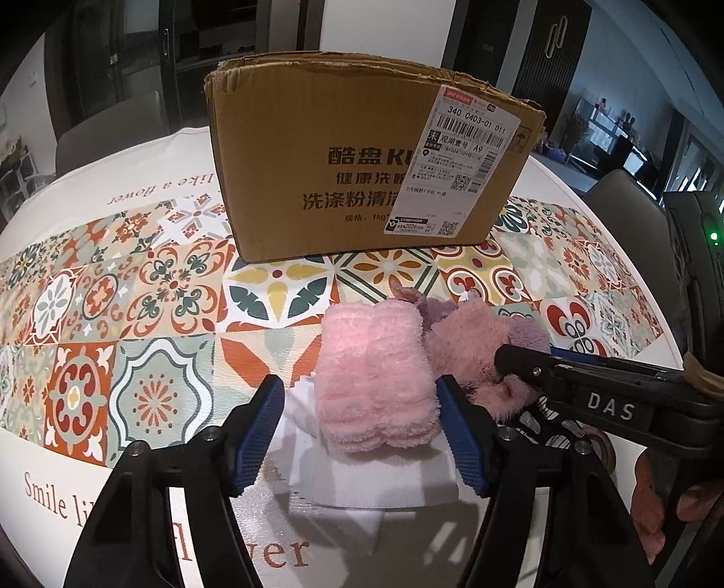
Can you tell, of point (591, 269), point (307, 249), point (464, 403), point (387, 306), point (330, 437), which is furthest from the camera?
point (591, 269)

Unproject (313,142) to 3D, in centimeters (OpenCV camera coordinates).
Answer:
(-2.6, -9.5, 13.8)

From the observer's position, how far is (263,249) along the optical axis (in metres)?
0.200

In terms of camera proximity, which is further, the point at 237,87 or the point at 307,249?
the point at 307,249

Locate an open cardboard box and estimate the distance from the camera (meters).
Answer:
(362, 154), 0.153 meters

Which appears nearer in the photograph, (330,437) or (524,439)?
(524,439)

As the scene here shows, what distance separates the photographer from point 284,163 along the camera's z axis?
5.74 inches

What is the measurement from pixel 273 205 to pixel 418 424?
154 mm

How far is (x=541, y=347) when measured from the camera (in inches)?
5.81

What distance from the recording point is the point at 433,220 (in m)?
0.215

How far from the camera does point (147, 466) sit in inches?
2.11

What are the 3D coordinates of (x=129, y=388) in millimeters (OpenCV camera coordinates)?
(-160, 56, 139)

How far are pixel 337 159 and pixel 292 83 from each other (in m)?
0.057

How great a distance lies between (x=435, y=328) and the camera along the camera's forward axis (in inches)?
7.01

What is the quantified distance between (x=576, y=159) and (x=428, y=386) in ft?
11.015

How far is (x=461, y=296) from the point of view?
21.9 cm

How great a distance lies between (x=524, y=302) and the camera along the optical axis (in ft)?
0.738

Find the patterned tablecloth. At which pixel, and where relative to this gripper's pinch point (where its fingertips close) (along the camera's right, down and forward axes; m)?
(136,317), offset (-0.177, -0.027, 0.039)

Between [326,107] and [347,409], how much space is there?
0.150 metres

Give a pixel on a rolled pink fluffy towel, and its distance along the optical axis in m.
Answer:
[376,376], 0.108 m
